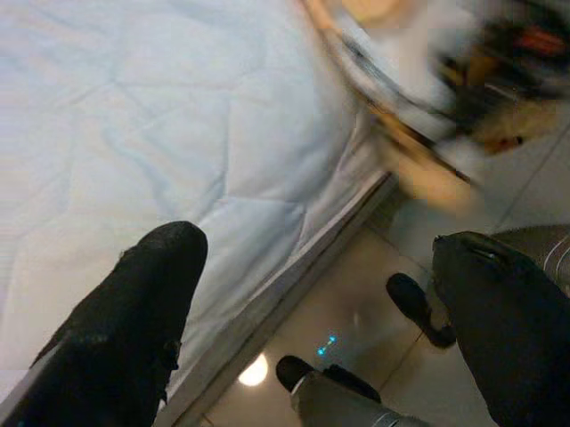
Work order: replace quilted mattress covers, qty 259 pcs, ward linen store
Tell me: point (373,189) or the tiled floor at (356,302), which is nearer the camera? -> point (373,189)
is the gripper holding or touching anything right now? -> No, the two dark fingers are open with nothing clearly held between them.
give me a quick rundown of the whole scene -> Two dark gripper fingers reach in from the bottom and right, over a white quilted surface that looks like a bed or mattress. Past its edge there's a shiny tiled floor with light reflections and what look like someone's legs and dark footwear. The upper right has a motion-blurred jumble of tan, white and black items.
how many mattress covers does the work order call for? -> 259 pcs
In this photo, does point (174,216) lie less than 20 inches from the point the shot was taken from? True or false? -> true
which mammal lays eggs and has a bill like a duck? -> The platypus
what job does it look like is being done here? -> It's not clear, but the open gripper is over the edge of a quilted white surface, possibly for some bedding or tidying work.
